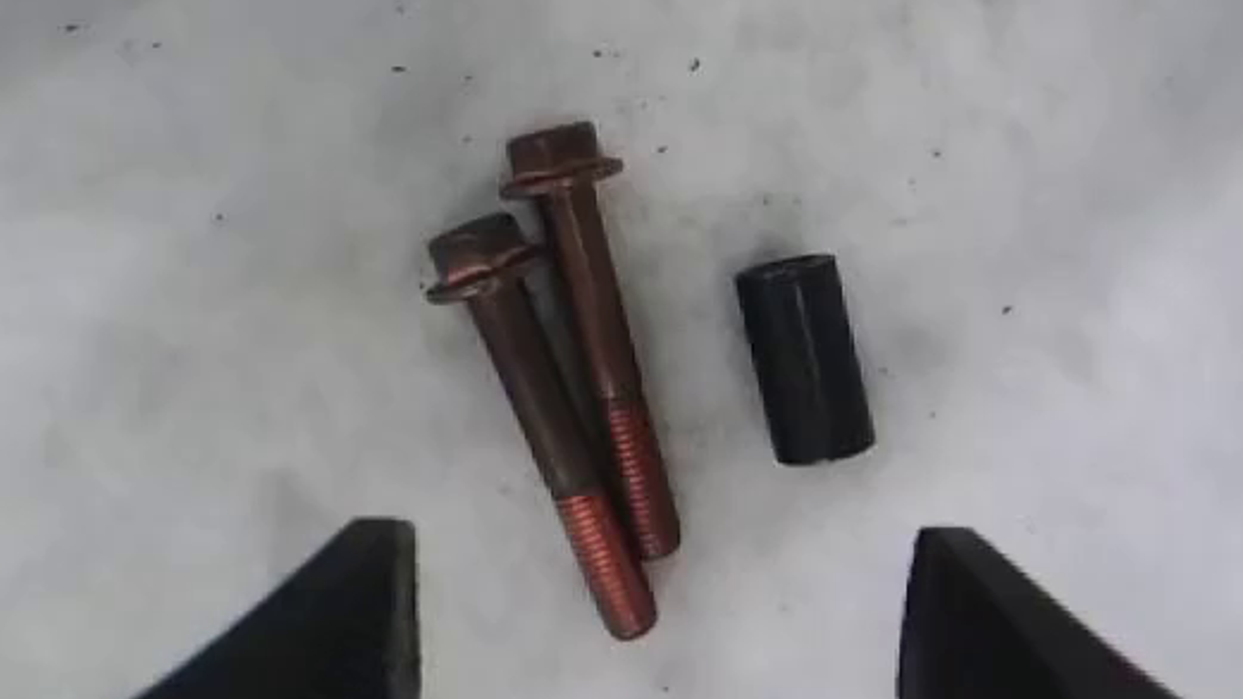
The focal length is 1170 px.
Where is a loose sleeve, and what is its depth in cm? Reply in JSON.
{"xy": [805, 361], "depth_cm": 19.9}
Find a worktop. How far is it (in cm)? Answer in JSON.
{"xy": [1079, 58], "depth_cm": 22.7}
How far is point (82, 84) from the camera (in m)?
0.181
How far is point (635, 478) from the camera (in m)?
0.199
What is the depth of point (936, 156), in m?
0.219
